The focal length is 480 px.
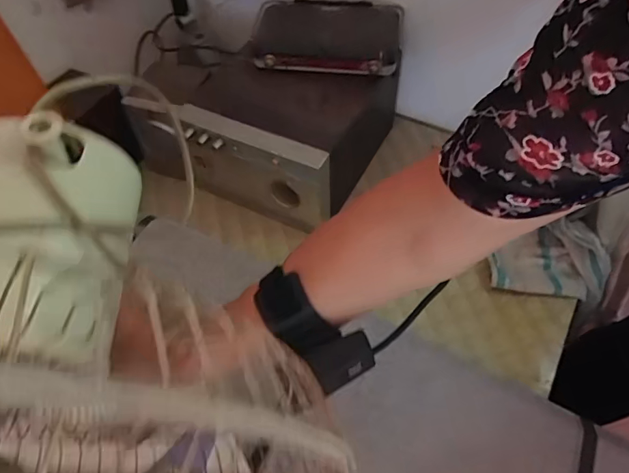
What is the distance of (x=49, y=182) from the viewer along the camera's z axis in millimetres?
216

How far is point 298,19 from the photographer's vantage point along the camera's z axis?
0.720 m

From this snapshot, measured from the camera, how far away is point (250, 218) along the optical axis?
75.8 centimetres

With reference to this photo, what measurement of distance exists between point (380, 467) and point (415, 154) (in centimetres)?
50.3

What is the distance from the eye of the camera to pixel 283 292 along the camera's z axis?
1.123ft

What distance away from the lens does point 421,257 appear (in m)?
0.328

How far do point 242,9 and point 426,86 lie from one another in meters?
0.392

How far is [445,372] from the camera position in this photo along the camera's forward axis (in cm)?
55.1

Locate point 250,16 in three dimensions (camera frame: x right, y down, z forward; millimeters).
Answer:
(-128, -440, 953)

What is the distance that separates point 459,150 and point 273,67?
1.554ft

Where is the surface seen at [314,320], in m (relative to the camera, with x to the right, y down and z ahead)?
(0.000, 0.060, 0.341)

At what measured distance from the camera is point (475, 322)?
60.9 cm

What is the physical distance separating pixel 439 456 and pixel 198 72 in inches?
23.37

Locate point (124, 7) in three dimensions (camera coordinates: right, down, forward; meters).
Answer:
(-0.314, -0.378, 0.788)

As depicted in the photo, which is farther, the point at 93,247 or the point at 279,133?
the point at 279,133

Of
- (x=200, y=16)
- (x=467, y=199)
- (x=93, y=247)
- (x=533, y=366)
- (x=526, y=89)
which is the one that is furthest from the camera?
(x=200, y=16)

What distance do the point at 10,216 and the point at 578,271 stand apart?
652 mm

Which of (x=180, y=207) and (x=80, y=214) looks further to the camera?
(x=180, y=207)

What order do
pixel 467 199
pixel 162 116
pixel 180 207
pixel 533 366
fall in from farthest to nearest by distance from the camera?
pixel 180 207
pixel 162 116
pixel 533 366
pixel 467 199

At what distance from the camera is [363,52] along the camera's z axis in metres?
0.741

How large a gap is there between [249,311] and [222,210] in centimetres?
42.6

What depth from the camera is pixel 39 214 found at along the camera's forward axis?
0.681ft

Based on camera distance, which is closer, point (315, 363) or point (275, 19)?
point (315, 363)
